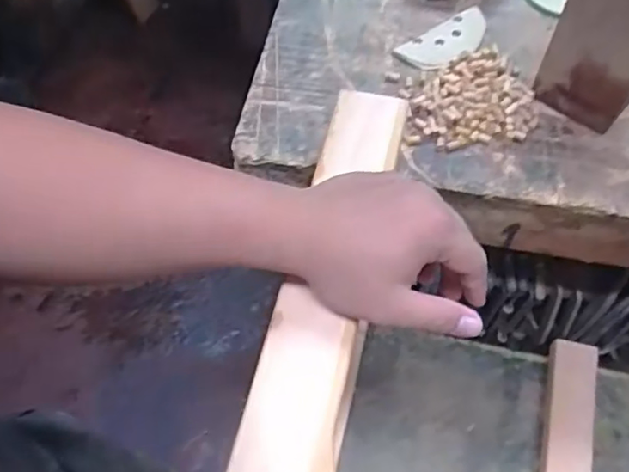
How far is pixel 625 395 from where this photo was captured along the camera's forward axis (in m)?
0.804

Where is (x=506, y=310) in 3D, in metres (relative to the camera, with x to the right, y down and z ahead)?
(0.269, 0.105, 0.823)

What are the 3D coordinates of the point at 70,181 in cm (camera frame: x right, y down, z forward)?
(-13.9, -3.0, 34.2)

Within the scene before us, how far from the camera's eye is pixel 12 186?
335 millimetres

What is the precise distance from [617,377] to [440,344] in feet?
0.815

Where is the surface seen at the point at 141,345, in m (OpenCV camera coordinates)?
(-0.399, 0.253, 1.365)

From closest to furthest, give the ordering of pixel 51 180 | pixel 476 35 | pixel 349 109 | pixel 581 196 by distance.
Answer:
pixel 51 180 → pixel 349 109 → pixel 581 196 → pixel 476 35

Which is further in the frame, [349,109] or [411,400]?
[411,400]

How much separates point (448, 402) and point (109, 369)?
846 mm

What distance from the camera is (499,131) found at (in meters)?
0.610

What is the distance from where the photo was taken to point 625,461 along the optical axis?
0.763 m

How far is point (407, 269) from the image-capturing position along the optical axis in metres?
0.367

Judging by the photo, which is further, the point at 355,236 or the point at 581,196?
the point at 581,196

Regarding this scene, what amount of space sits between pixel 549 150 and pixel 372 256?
332mm

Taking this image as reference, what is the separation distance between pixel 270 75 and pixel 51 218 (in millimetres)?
368

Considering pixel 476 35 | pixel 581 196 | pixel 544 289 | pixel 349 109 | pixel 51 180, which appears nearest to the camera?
pixel 51 180

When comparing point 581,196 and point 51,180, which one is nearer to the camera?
point 51,180

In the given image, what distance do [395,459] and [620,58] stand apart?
0.538 metres

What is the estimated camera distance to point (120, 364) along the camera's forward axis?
1.349 metres

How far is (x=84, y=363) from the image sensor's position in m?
1.341

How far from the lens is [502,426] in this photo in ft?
2.568

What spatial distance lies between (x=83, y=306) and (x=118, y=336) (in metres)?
0.109

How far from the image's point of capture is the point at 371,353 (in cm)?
82.9
